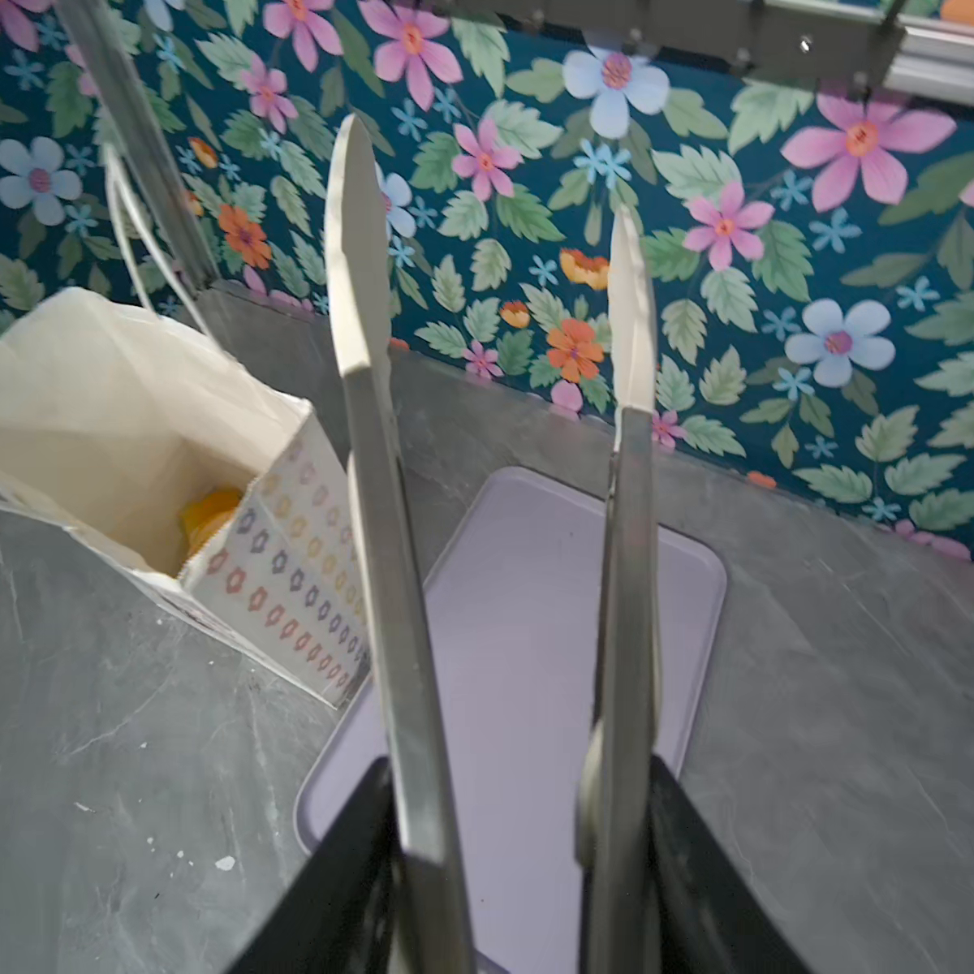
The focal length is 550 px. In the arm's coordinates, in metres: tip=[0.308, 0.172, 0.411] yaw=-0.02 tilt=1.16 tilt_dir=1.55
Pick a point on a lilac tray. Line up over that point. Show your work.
Lilac tray: at (512, 590)
Going straight down, the gripper lands at: (501, 916)
Offset right in the picture: about 0.009 m
Offset up in the picture: about 0.240 m
Picture right, in the arm's axes = (cos(yaw), sin(yaw)) = (cos(-0.02), sin(-0.02)) = (1.000, -0.020)
Picture up, in the arm's axes = (-sin(yaw), cos(yaw)) = (0.020, 1.000)
Move = offset right * picture right + offset up * picture up = 0.009 * (1.000, -0.020) + 0.240 * (0.020, 1.000) = (0.014, 0.240) m
New position = tip + move = (0.308, 0.172) + (0.014, 0.240) = (0.322, 0.412) m
Length of the move = sqrt(0.014^2 + 0.240^2) = 0.240 m
Lined up already (within 0.02 m)? 0.240 >= 0.02, so no
